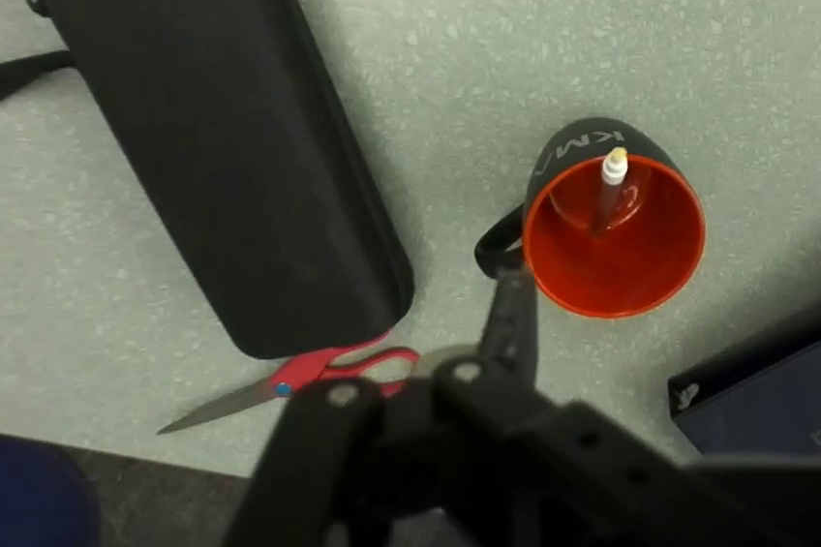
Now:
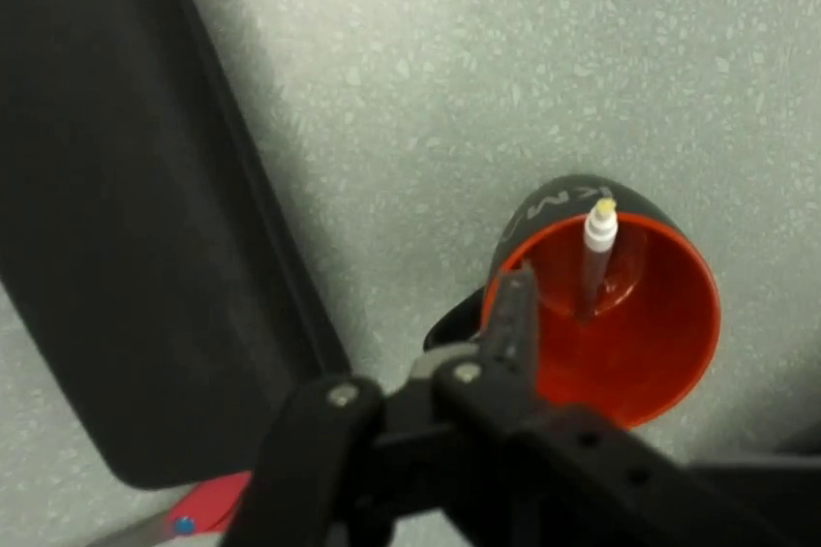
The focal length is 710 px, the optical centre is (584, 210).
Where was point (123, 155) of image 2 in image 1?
[245, 110]
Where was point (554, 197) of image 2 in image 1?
[577, 140]
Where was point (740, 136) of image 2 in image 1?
[728, 85]
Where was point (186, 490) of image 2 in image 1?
[284, 361]
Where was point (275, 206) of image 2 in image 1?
[355, 145]
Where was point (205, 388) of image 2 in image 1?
[310, 286]
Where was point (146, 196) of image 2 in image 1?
[264, 141]
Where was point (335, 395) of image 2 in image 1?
on the gripper
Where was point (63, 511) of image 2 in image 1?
[188, 378]
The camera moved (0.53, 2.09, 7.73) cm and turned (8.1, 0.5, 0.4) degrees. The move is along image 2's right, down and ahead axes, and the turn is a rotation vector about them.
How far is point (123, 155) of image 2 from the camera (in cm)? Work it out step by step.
In image 1: (245, 110)
Lens distortion: small
Corrected for the turn = (245, 110) rotated by (-8.1, -0.5, -0.4) degrees = (240, 213)
Shift in x = 240 - 123 = 117 px
Pixels from centre = 240 - 584 = -344 px
Depth = (focal length * move right - pixels from centre * move ahead) / shift = (710 * 0.53 - (-344) * 7.73) / 117 = (376.3 - (-2659.12)) / 117 = 3035.42 / 117 = 25.9 cm
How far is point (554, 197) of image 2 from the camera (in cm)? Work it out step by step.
In image 1: (577, 140)
Lens distortion: small
Corrected for the turn = (577, 140) rotated by (-8.1, -0.5, -0.4) degrees = (571, 241)
Shift in y = 241 - 197 = 44 px
Pixels from centre = 241 - 210 = 31 px
Depth = (focal length * move down - pixels from centre * move ahead) / shift = (710 * 2.09 - 31 * 7.73) / 44 = (1483.9 - 239.63) / 44 = 1244.27 / 44 = 28.3 cm
